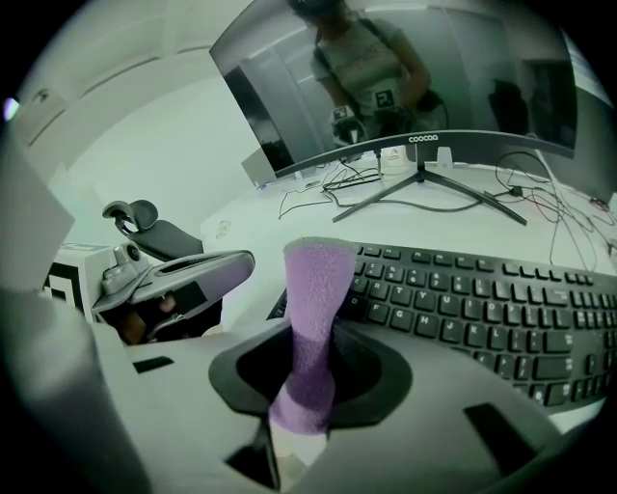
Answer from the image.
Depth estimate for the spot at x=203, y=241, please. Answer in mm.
around 623 millimeters
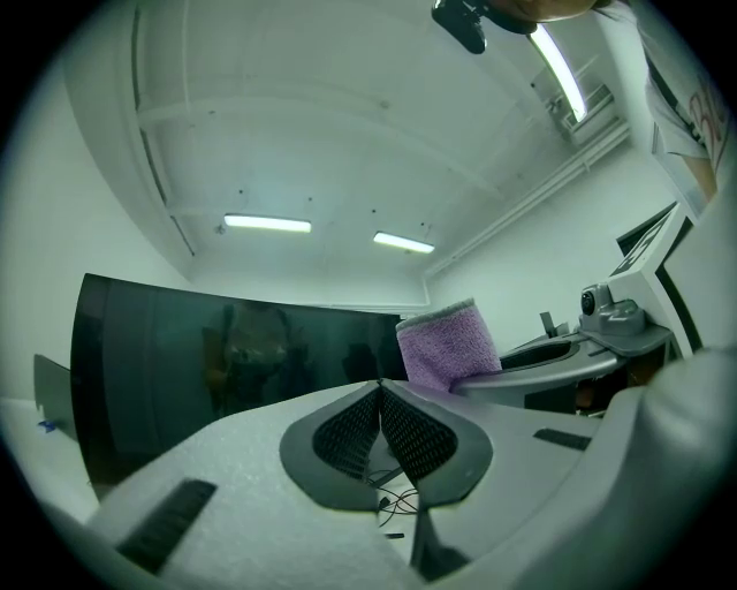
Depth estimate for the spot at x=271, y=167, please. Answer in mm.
around 1859 millimeters
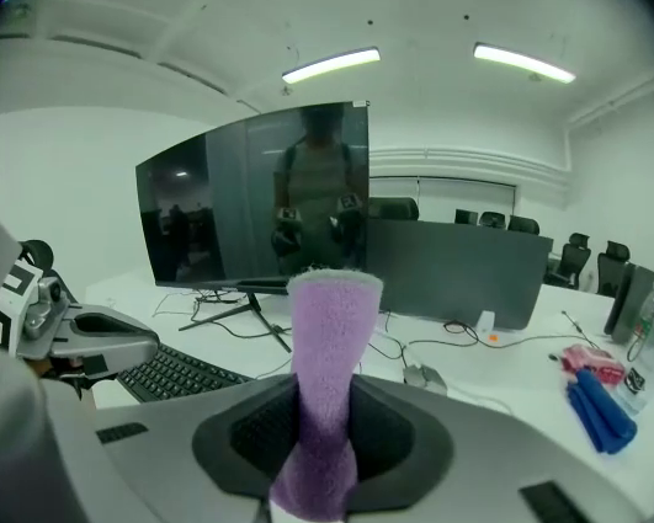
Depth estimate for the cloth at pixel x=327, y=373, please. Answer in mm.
around 84 millimeters
